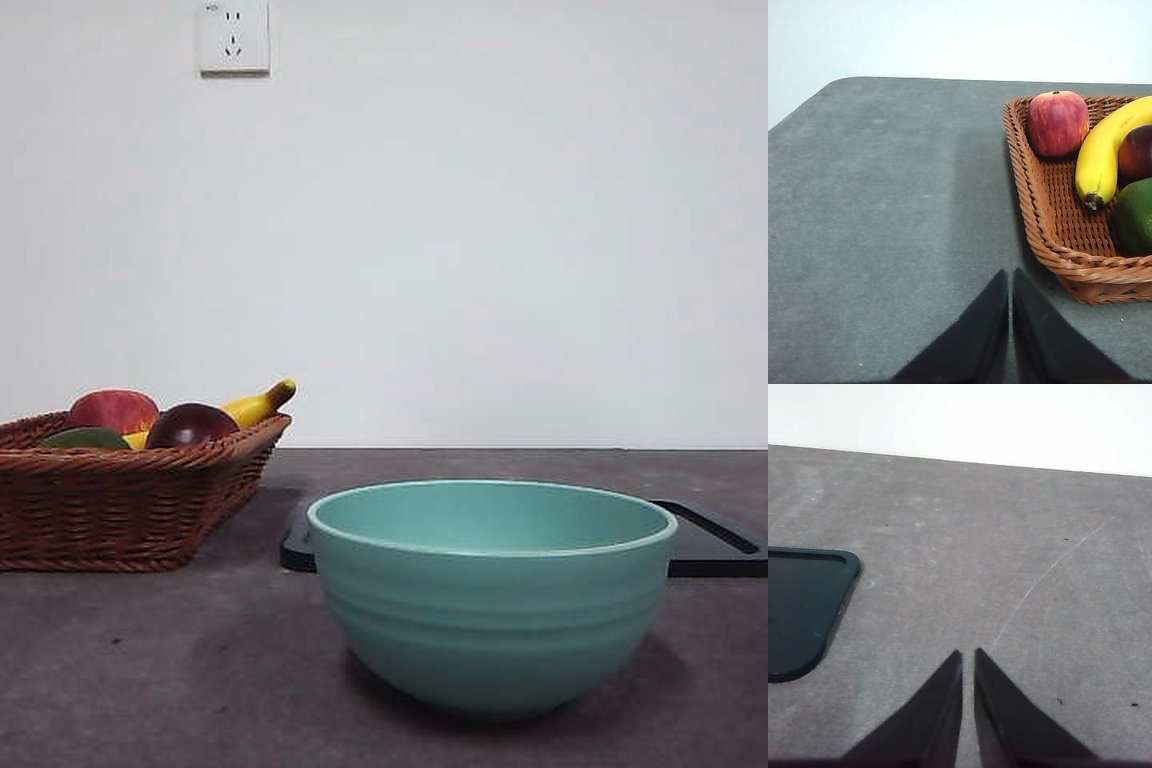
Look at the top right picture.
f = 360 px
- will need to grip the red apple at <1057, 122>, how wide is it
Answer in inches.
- Maybe 2.6 inches.
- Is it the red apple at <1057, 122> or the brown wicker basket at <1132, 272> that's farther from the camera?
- The red apple is the more distant one.
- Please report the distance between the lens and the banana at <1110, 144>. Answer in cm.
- Depth: 36.0 centimeters.
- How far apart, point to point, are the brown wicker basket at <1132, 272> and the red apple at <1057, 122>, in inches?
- Approximately 8.1 inches.
